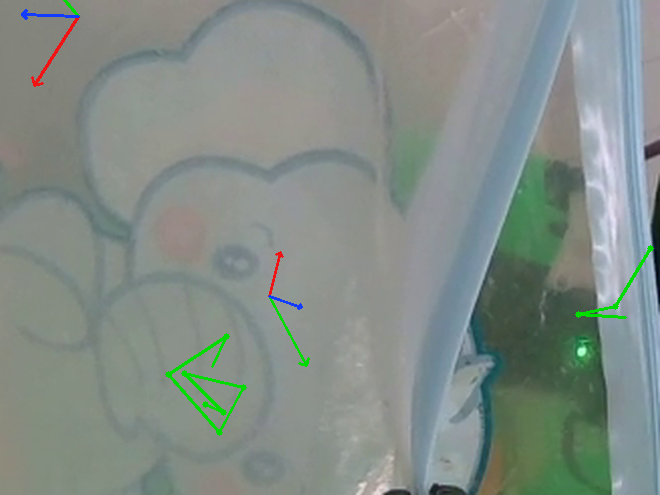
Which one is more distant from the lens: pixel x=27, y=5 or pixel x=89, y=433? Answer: Pixel x=27, y=5
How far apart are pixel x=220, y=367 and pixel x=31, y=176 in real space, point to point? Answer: About 81 millimetres
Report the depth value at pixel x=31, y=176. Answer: About 229 millimetres
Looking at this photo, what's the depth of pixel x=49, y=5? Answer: About 246 millimetres
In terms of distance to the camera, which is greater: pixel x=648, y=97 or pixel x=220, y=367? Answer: Pixel x=648, y=97
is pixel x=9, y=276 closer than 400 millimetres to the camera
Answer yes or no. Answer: Yes
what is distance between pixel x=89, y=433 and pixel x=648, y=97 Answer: About 714 millimetres
